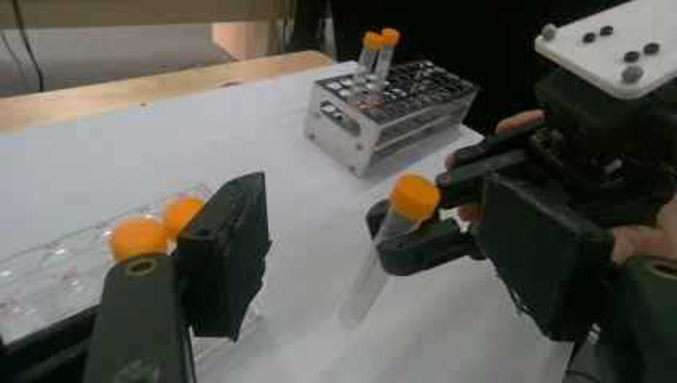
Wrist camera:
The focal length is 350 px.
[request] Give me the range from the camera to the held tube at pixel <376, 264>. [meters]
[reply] The depth is 0.180 m.
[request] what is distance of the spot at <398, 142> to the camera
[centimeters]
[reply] Looks like 41.8 cm.
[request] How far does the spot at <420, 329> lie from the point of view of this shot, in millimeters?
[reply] Maybe 278 mm.
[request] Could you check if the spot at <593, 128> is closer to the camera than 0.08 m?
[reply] no
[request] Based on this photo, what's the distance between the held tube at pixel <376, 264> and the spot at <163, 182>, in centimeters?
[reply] That's roughly 24.4 cm.
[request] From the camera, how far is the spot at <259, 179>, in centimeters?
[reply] It's about 9.5 cm away.
